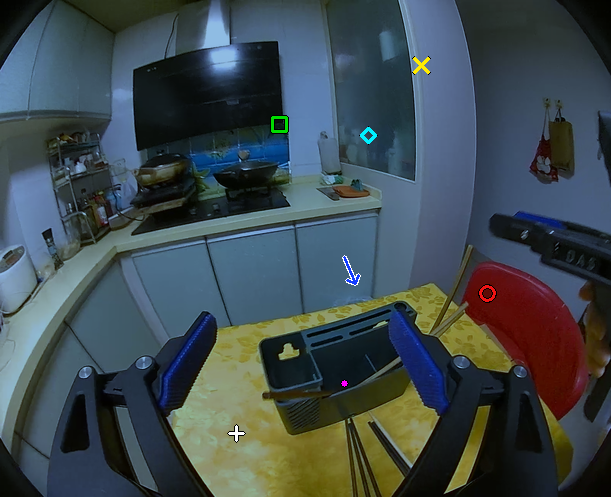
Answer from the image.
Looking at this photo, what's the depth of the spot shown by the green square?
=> About 113.8 centimetres.
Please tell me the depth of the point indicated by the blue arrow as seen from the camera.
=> About 114.9 centimetres.
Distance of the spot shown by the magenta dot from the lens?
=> About 30.6 centimetres.
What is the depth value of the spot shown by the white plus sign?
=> About 27.8 centimetres.
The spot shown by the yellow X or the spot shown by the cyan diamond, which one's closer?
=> The spot shown by the yellow X.
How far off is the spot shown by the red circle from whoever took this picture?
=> About 67.7 centimetres.
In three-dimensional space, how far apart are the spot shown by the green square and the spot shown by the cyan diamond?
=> About 47.9 centimetres.
